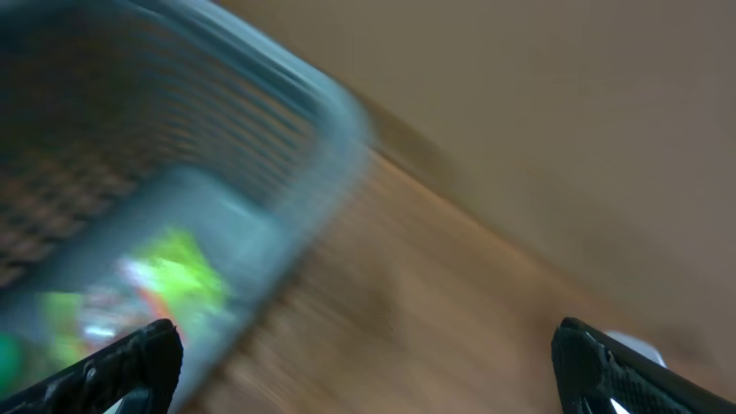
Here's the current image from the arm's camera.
Give the depth of the point at <408, 227> relative to the camera. Tell me briefly.
It's roughly 57.0 cm from the lens.

More than 20 cm between the camera and the point at <142, 139>? True or false?
True.

Check which of the point at <340, 63> and the point at <38, 146> is farther from the camera. Tell me briefly.
That would be the point at <340, 63>.

Based on this photo, what's the distance between the point at <367, 265> and the point at <508, 385>? Tell me briefly.
Approximately 24.4 cm.

